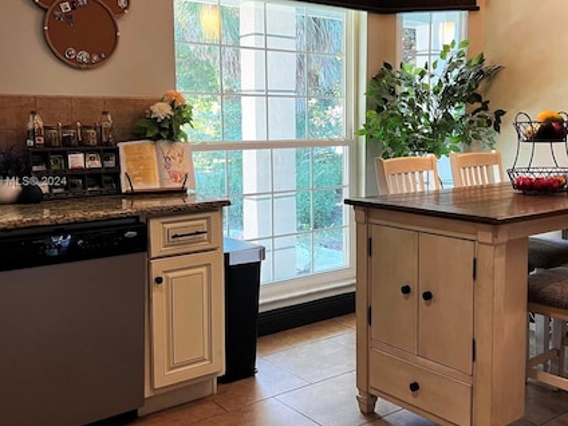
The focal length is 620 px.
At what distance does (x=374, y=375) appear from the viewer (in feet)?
8.32

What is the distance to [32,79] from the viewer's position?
2.74 m

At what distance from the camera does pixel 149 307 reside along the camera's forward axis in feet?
8.34

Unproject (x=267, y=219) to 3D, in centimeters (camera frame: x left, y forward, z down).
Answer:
(9, 363, 3)

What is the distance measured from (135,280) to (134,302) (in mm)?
84

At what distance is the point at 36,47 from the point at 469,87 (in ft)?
7.59

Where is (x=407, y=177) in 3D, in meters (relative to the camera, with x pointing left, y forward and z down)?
(-0.60, 2.96, -0.17)

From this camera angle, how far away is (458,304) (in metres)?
2.16

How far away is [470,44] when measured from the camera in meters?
3.70

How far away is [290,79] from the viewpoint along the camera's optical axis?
11.9 feet

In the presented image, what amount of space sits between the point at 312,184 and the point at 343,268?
603 millimetres

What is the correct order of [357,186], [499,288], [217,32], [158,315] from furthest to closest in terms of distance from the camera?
1. [357,186]
2. [217,32]
3. [158,315]
4. [499,288]

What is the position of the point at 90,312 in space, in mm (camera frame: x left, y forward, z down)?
(717, 2386, 369)

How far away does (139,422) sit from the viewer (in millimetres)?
2604

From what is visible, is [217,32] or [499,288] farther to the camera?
[217,32]

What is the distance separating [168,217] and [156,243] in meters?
0.11

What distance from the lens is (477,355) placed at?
2113 mm

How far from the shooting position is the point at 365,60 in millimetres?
3823

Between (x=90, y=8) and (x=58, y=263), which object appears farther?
(x=90, y=8)

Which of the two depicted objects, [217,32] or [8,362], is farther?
[217,32]

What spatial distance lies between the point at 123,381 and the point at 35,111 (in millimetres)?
1209

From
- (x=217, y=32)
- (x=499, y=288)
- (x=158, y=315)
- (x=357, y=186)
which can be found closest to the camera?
(x=499, y=288)

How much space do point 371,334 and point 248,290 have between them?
0.68m
